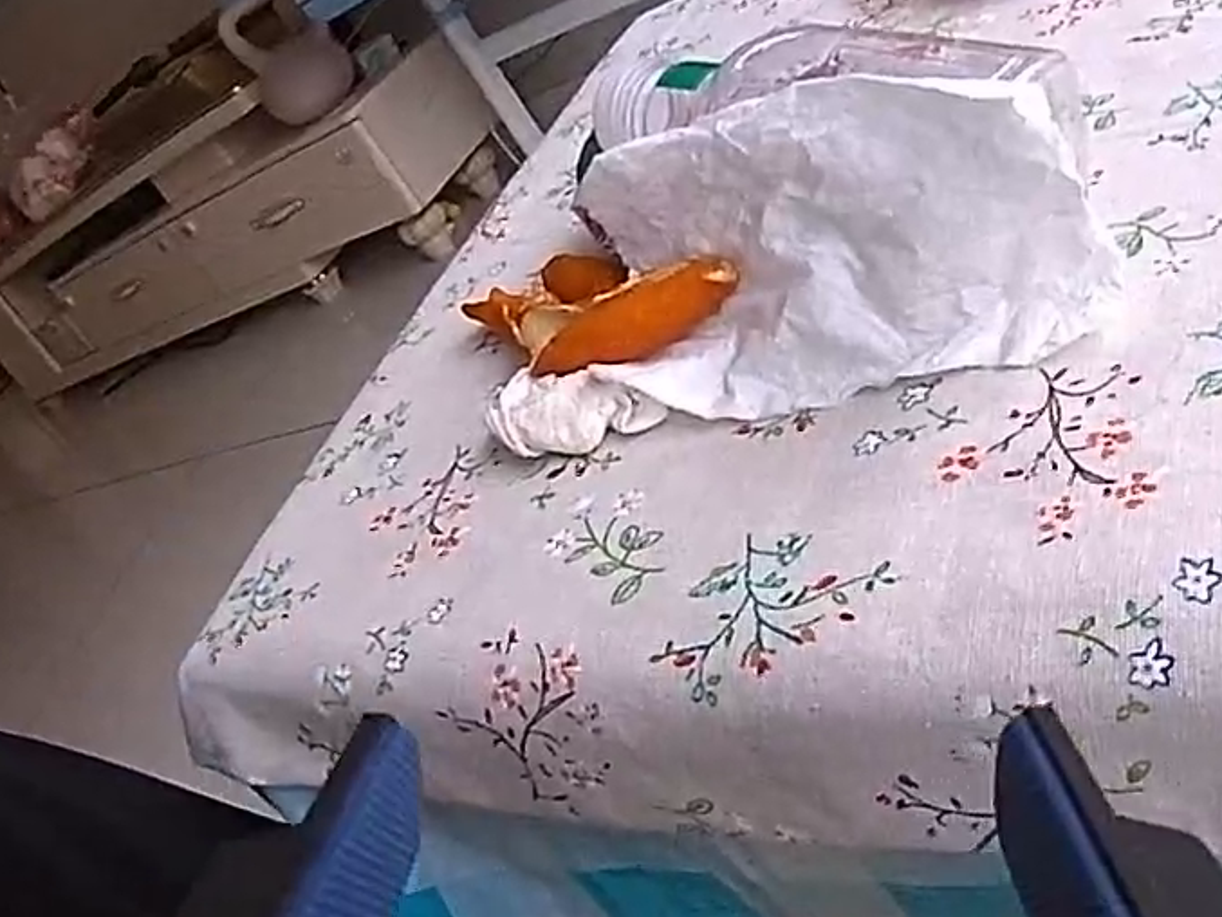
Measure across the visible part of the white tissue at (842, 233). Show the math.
Real size ≈ 8.2 cm
Opposite edges: (811, 82), (874, 386)
Size in the image = √((874 - 811)² + (386 - 82)²) = 310 px
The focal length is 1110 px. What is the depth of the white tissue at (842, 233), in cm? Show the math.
Depth = focal length · real size / size in the image = 1110 · 8.2 / 310 = 29.4 cm
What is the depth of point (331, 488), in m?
0.398
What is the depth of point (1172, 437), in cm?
22.6
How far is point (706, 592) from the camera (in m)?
0.260
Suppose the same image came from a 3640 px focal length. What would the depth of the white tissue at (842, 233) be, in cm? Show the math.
Depth = focal length · real size / size in the image = 3640 · 8.2 / 310 = 96.3 cm
